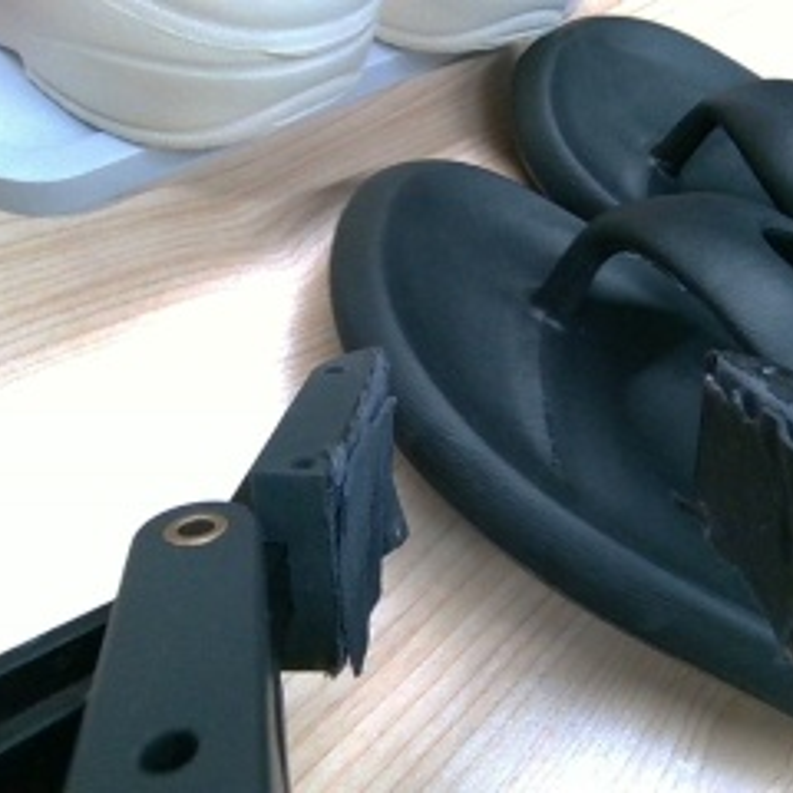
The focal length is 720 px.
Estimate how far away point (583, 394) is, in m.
0.18
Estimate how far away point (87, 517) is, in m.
0.14
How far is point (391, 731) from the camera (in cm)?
15.1
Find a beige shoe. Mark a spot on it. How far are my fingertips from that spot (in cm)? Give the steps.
Where the fingertips would meet: pixel (539, 409), depth ≈ 11.2 cm
Beige shoe: pixel (180, 74), depth ≈ 15.2 cm
Forward = object depth - fingertip depth = 15.2 - 11.2 = 4.0 cm
Right of the fingertips ≈ -7.3 cm
Down from the fingertips ≈ -7.1 cm
Straight-line distance = sqrt(forward^2 + right^2 + down^2) = sqrt(4.0^2 + (-7.3)^2 + (-7.1)^2) = 10.9 cm
